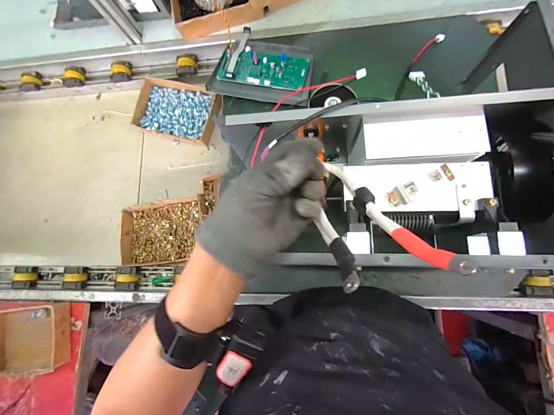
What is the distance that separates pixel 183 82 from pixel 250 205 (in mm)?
662

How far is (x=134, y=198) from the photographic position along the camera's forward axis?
0.742m

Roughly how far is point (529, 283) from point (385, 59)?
544 millimetres

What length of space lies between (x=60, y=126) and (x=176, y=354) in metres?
0.908

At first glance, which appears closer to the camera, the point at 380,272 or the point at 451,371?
the point at 451,371

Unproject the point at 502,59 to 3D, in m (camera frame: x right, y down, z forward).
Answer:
(0.366, -0.240, 0.439)

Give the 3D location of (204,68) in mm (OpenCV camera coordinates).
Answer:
(-203, -388, 754)

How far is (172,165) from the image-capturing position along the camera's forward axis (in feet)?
2.455

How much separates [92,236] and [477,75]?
981 mm

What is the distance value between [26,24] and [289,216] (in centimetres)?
120.0

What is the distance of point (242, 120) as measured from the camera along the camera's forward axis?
1.243ft

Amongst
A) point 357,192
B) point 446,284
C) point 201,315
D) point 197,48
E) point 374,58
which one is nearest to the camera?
point 201,315

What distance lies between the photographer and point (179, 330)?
0.237 metres

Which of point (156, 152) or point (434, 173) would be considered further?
point (156, 152)

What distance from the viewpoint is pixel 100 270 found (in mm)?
697

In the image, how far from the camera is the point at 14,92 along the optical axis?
0.843 meters

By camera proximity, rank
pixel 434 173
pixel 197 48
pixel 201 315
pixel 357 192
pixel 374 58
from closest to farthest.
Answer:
pixel 201 315 → pixel 357 192 → pixel 434 173 → pixel 374 58 → pixel 197 48

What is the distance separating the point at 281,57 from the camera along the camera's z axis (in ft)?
2.031

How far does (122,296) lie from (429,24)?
935 millimetres

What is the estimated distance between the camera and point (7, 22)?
85.1cm

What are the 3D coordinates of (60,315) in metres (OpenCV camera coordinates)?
(-0.487, 0.243, 0.609)

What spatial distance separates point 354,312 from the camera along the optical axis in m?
0.337

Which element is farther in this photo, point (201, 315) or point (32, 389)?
point (32, 389)
